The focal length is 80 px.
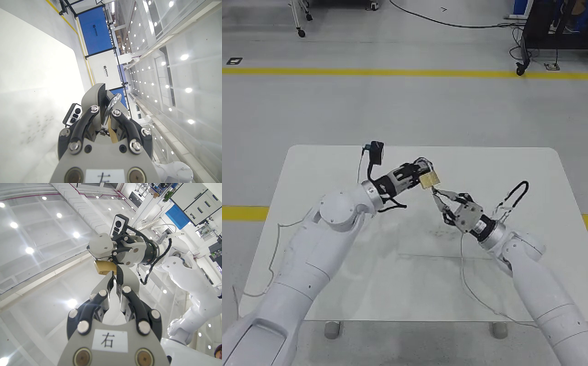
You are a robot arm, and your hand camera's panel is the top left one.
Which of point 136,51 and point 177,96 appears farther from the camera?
point 136,51

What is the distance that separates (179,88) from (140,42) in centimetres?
599.1

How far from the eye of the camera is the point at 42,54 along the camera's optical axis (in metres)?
0.30

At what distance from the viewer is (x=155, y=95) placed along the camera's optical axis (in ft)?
31.16

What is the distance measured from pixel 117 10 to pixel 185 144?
15.06m

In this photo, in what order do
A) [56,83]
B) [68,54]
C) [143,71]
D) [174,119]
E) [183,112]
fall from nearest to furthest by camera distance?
[56,83] → [68,54] → [183,112] → [174,119] → [143,71]

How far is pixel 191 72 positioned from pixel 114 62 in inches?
236.54

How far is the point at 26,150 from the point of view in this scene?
186 millimetres

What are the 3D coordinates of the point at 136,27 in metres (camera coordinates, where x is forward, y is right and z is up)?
(8.280, 2.975, 6.610)

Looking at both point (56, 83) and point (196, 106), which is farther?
point (196, 106)

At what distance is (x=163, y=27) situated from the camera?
5709 millimetres

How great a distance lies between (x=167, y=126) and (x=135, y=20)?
11.41 meters

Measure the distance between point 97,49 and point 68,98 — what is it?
2.91 meters

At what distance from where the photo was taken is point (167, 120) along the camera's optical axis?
8223 mm

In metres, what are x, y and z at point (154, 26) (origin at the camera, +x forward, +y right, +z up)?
(6.591, 3.907, 5.442)

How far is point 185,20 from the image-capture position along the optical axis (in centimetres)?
389.7

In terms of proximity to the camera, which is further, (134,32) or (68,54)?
(134,32)

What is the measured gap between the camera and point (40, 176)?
0.20 m

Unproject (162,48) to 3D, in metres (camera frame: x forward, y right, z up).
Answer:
(7.425, 5.047, 4.026)

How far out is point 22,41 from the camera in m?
0.23

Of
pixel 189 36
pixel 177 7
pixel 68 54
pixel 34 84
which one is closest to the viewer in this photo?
pixel 34 84

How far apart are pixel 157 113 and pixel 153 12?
956.4cm

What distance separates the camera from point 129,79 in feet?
36.23
